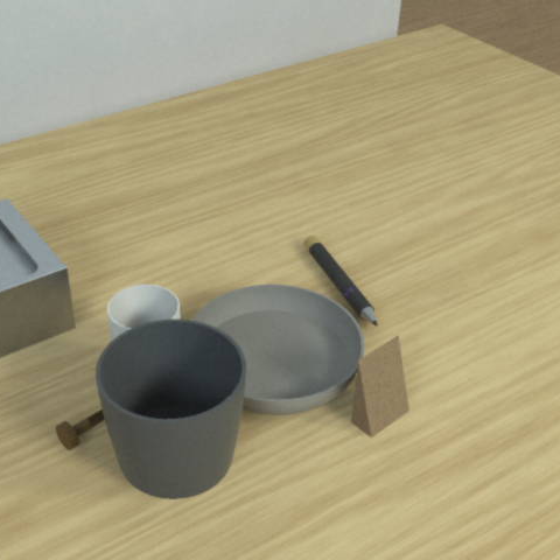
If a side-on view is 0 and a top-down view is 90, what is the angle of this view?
Roughly 37 degrees

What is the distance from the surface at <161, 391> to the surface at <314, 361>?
Roughly 0.12m

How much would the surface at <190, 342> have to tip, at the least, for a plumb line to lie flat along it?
Roughly 4 degrees

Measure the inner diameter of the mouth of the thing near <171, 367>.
Roughly 0.09m

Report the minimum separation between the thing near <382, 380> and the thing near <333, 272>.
Roughly 0.07m

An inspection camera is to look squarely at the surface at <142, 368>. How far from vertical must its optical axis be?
Roughly 84 degrees

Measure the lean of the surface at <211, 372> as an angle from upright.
Roughly 6 degrees

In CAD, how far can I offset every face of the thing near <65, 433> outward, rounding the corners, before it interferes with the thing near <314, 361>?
Roughly 0.06m

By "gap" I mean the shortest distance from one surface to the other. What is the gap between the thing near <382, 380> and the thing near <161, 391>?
Roughly 0.08m

